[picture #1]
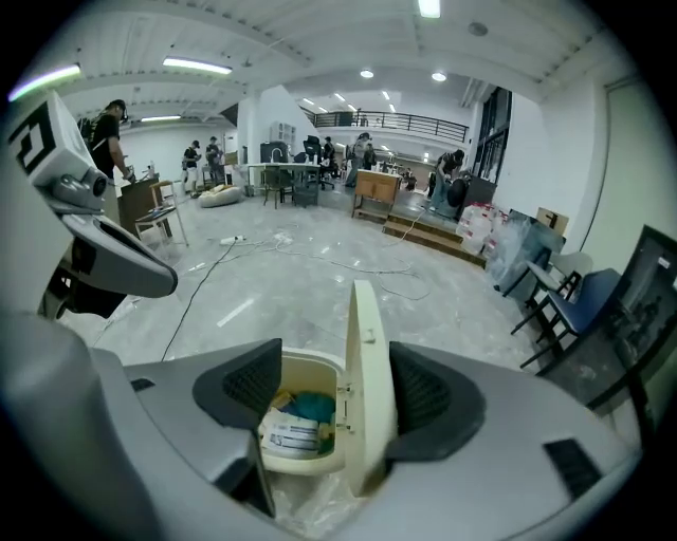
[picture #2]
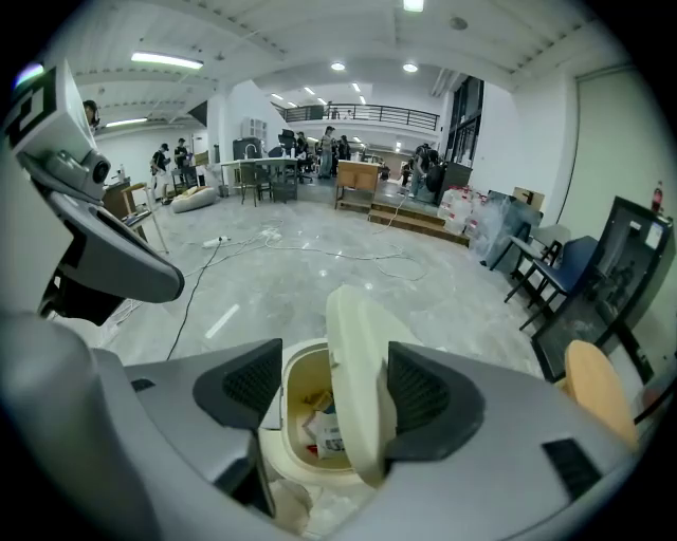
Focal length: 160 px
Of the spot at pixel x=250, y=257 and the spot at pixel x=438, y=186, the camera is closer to the spot at pixel x=250, y=257.
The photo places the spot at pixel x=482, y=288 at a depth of one hundred eight centimetres.
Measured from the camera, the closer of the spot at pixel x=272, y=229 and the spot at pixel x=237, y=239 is the spot at pixel x=237, y=239.
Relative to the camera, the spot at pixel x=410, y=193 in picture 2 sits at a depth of two hundred ninety-nine centimetres.
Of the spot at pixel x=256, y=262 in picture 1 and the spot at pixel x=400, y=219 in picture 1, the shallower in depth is the spot at pixel x=256, y=262 in picture 1.
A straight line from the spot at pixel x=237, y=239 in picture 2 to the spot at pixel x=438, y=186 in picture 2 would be three hundred twenty centimetres long.
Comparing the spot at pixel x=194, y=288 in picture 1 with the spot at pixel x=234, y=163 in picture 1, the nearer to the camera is the spot at pixel x=194, y=288 in picture 1.
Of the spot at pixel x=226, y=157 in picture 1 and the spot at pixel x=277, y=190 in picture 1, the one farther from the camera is the spot at pixel x=226, y=157 in picture 1.
